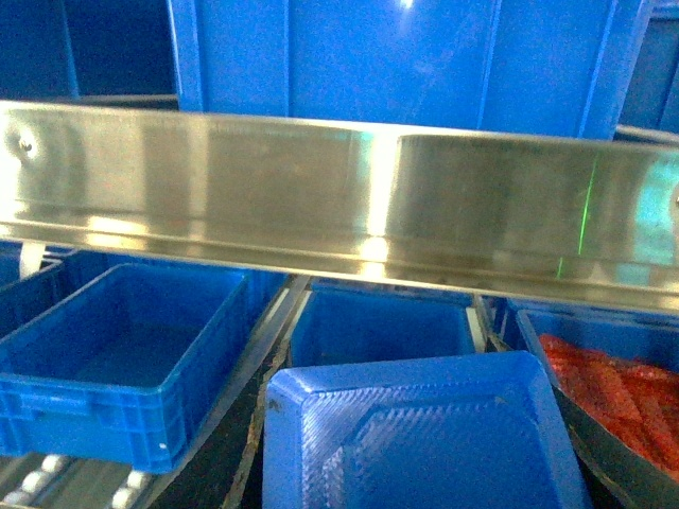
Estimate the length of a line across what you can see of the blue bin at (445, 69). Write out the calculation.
True span ≈ 29.9 cm
Edges: (176, 69), (631, 69)
Span in pixels = 631 - 176 = 455 px
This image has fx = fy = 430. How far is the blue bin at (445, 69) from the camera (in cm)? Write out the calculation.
Distance = focal length * true span / span in pixels = 430 * 29.9 / 455 = 28.3 cm
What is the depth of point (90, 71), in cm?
46.0
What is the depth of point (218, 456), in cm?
6.4
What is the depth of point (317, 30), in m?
0.282
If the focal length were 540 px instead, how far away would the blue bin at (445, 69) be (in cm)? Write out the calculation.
Distance = focal length * true span / span in pixels = 540 * 29.9 / 455 = 35.5 cm
